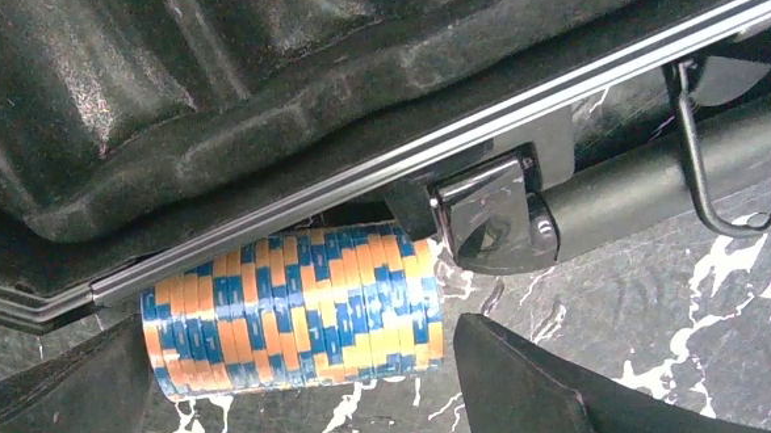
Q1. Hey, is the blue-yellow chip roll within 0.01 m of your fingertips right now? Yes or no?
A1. No.

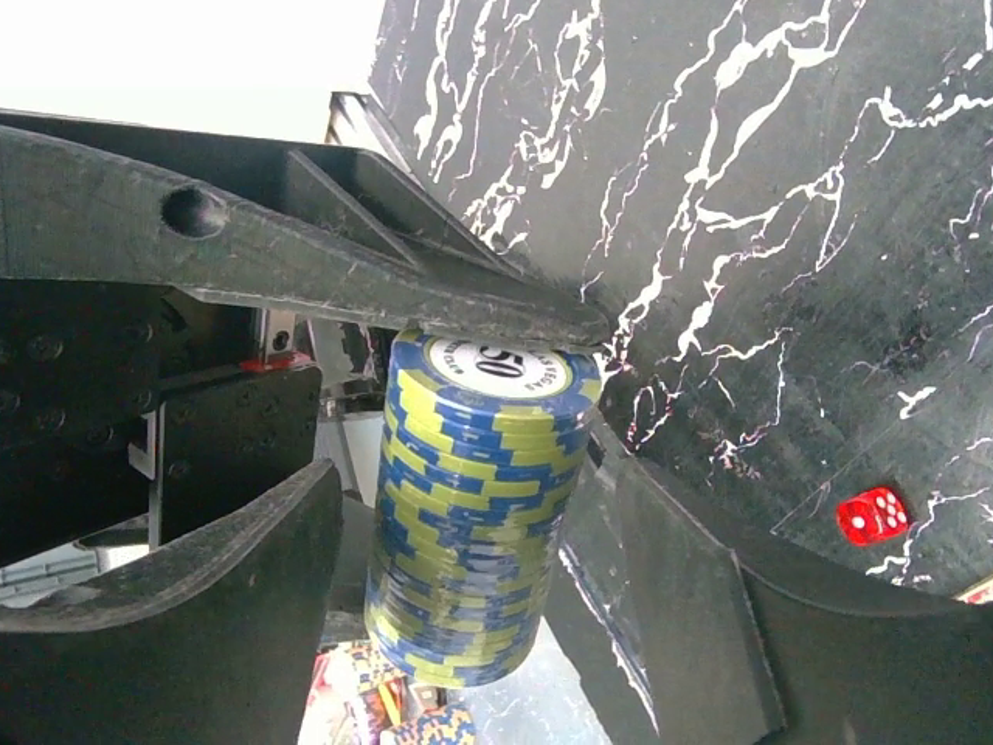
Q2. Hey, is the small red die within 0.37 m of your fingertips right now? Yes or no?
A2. Yes.

